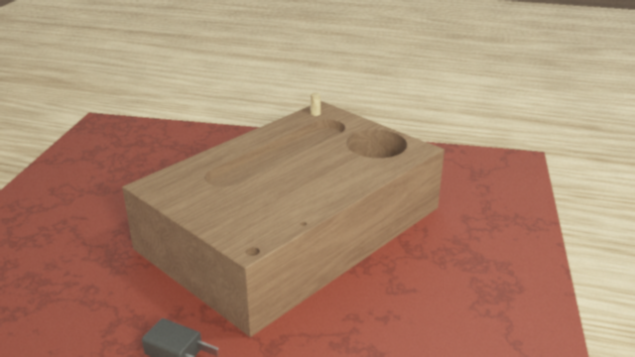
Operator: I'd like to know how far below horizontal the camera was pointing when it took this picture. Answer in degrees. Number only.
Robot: 31
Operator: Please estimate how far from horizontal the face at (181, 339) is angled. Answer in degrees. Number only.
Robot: 0
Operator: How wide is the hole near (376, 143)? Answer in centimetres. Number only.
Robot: 5.1
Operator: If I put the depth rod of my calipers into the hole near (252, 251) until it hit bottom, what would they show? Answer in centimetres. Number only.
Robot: 0.6
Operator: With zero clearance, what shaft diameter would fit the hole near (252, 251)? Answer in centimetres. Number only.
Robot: 0.9
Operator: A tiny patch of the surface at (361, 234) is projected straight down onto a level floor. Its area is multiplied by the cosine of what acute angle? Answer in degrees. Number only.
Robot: 90
